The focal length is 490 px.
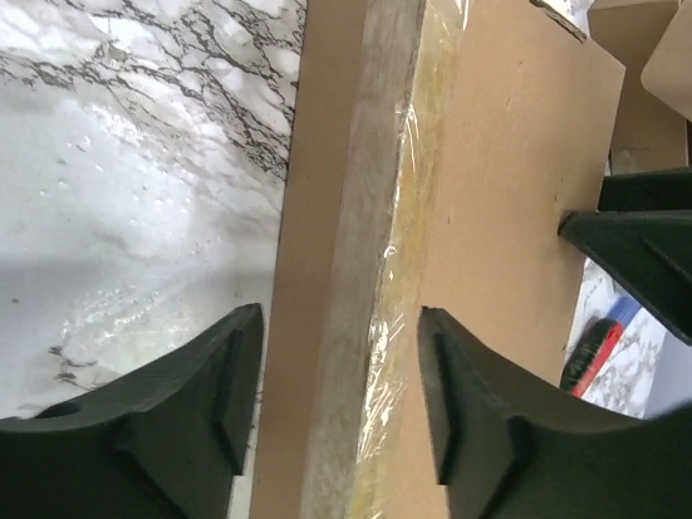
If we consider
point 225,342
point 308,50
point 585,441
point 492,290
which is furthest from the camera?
point 492,290

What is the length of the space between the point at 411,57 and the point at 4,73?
11.7cm

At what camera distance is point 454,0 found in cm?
16.1

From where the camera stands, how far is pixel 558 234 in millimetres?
255

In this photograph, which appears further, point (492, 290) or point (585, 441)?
point (492, 290)

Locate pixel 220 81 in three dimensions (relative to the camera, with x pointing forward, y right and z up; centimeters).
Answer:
(17.7, -4.5, 6.4)

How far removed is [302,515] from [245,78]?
0.552 ft

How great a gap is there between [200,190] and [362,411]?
98mm

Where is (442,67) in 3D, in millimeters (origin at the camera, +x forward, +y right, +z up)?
(164, 33, 65)

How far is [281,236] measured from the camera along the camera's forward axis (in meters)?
0.207

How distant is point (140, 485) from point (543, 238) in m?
0.220

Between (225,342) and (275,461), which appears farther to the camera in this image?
(275,461)

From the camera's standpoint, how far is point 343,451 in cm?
17.4

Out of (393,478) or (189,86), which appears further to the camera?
(393,478)

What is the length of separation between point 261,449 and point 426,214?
125mm

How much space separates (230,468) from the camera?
0.112m

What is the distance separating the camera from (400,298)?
173 mm

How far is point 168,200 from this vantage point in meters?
0.174

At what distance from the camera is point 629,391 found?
680 millimetres

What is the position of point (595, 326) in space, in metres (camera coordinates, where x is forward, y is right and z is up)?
(0.495, 0.257, -0.068)

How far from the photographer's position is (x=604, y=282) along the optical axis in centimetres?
50.5

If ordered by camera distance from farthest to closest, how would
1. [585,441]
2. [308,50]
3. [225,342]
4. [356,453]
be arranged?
[308,50], [356,453], [225,342], [585,441]

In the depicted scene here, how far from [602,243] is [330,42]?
0.168 meters
